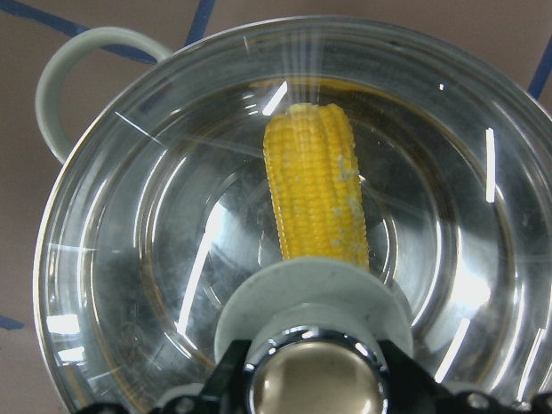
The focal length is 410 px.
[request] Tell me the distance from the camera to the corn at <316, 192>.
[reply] 21.8 cm
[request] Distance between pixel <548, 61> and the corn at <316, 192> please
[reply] 20.8 cm
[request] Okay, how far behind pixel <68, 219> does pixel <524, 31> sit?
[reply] 11.1 cm
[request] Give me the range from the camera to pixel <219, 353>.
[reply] 14.2 cm
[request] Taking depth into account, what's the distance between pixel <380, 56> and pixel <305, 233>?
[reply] 9.7 cm
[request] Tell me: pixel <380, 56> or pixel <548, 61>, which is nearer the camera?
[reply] pixel <380, 56>
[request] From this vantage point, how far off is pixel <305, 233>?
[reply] 22.3 cm
